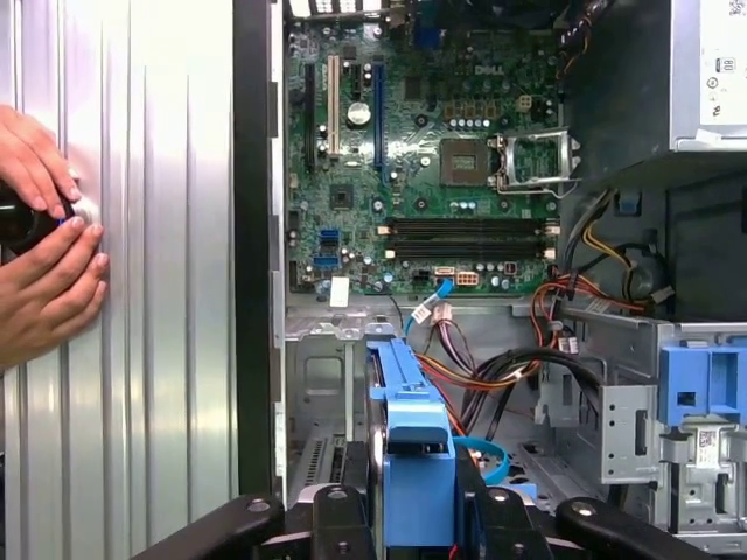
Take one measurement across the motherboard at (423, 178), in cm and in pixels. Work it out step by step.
True size ≈ 23.3 cm
Endpoints: (423, 36), (423, 293)
Size in pixels = 293 − 36 = 257 px
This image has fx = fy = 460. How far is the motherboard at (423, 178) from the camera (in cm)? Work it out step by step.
Distance from the camera = focal length × true size ÷ size in pixels = 460 × 23.3 ÷ 257 = 41.7 cm
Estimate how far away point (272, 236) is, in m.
0.267
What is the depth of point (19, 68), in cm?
41.7
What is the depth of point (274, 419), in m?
0.270
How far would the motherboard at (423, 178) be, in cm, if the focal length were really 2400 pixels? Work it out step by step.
Distance from the camera = focal length × true size ÷ size in pixels = 2400 × 23.3 ÷ 257 = 217.6 cm
